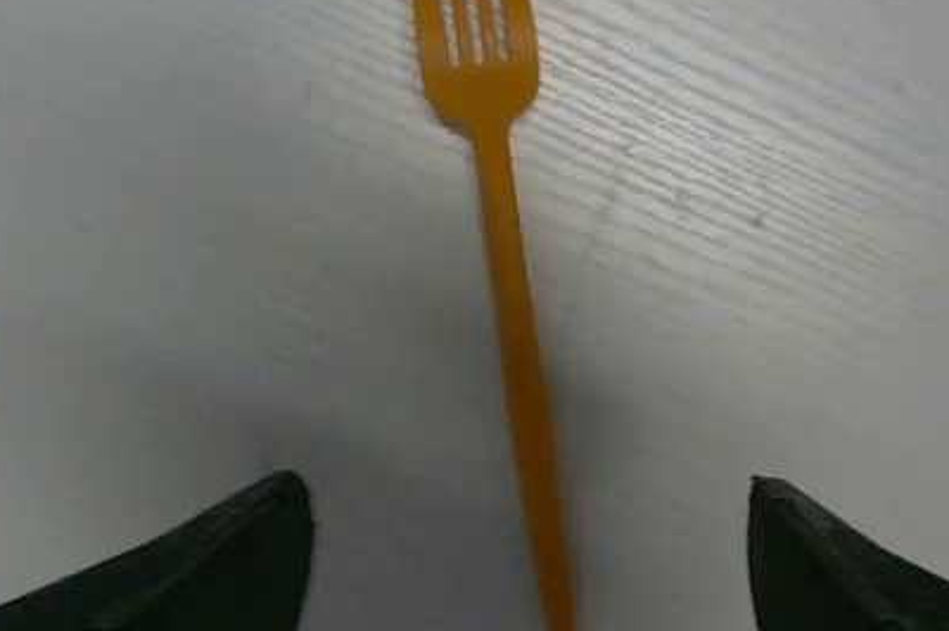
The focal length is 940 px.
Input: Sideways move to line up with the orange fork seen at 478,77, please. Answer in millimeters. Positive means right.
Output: -11
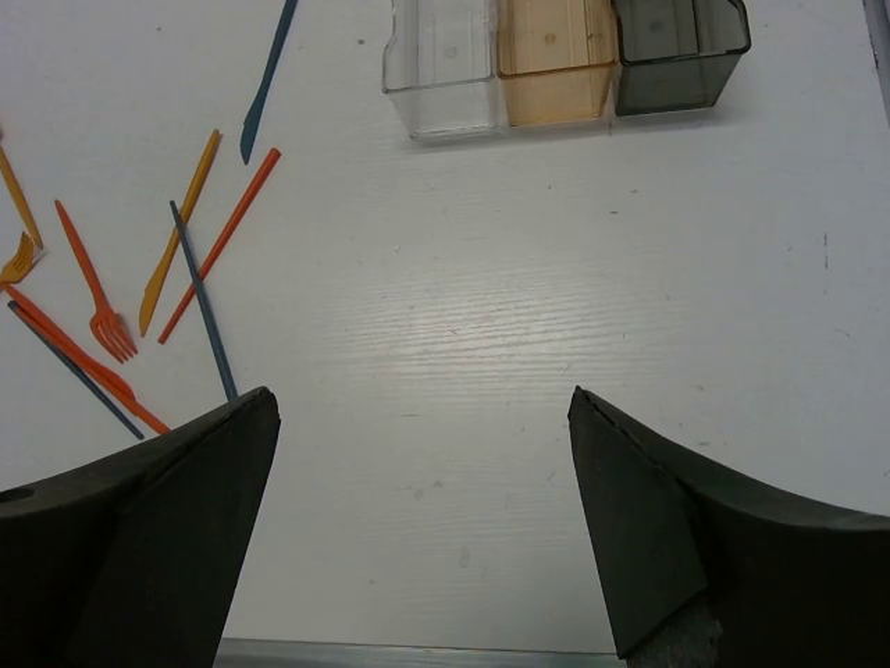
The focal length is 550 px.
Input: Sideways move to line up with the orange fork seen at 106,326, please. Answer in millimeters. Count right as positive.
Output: -282
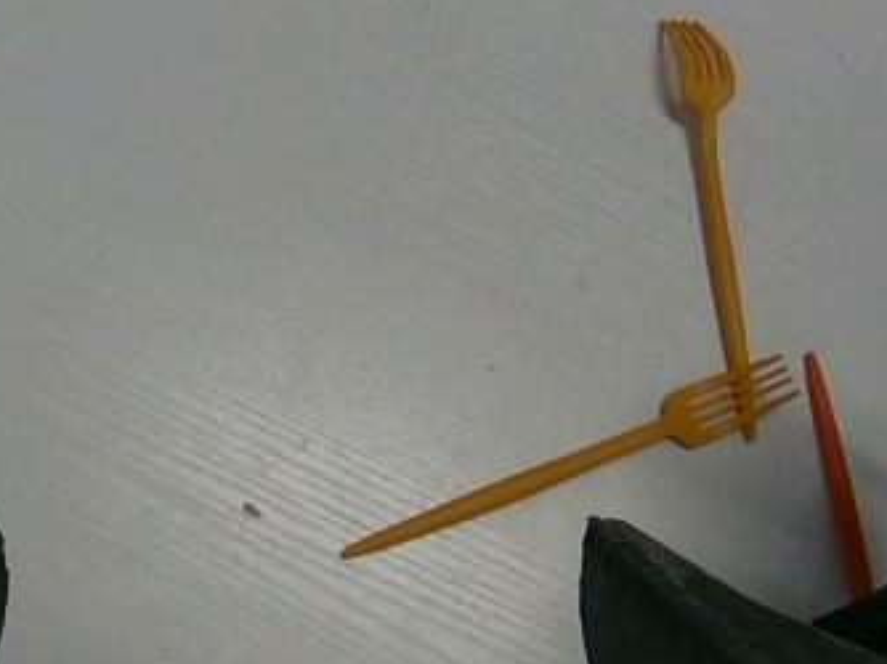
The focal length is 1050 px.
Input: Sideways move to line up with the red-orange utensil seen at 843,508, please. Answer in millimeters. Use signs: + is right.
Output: +199
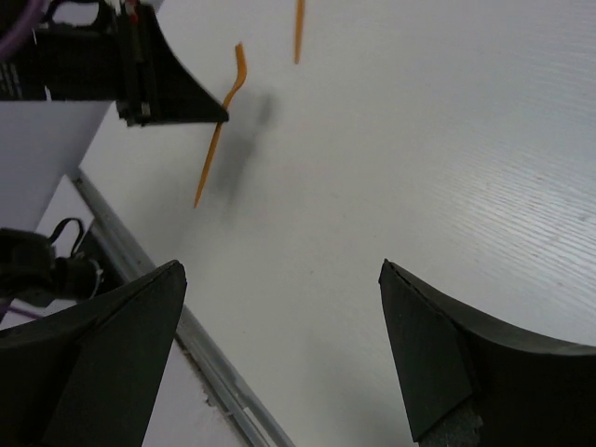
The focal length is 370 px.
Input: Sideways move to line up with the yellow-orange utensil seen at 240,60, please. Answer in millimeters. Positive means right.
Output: -72
